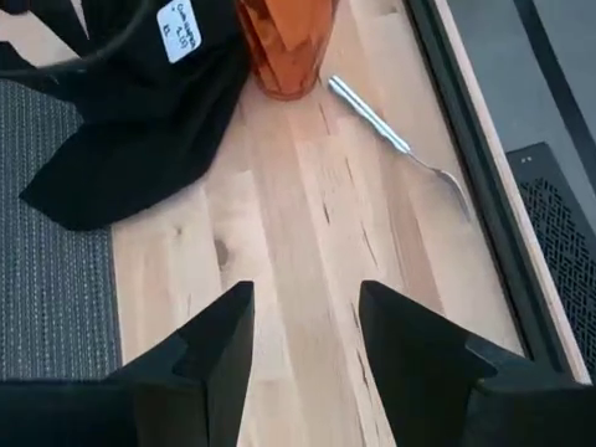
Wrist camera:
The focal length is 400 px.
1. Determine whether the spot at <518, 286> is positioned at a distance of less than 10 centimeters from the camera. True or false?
false
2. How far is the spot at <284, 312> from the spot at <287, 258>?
4.5 centimeters
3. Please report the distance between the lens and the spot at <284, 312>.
33.4 centimeters
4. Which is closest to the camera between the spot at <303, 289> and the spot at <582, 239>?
the spot at <303, 289>
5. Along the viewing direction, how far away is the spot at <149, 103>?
34.9 centimeters
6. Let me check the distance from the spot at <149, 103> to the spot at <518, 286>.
34.6 centimeters
